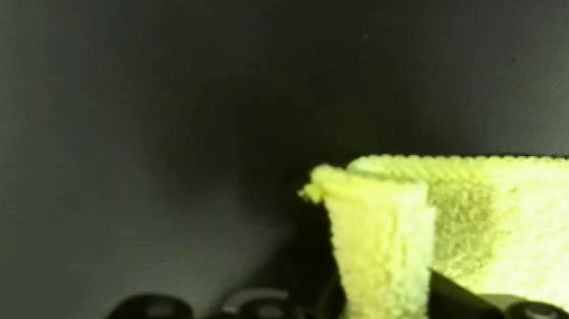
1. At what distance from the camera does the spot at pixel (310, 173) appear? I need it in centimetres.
around 17.0cm
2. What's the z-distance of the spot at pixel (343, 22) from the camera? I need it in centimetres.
around 15.9cm
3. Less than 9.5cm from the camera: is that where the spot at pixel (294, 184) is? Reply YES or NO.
NO
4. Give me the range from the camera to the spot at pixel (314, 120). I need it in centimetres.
around 16.6cm
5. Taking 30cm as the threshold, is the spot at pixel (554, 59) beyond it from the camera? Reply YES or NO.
NO
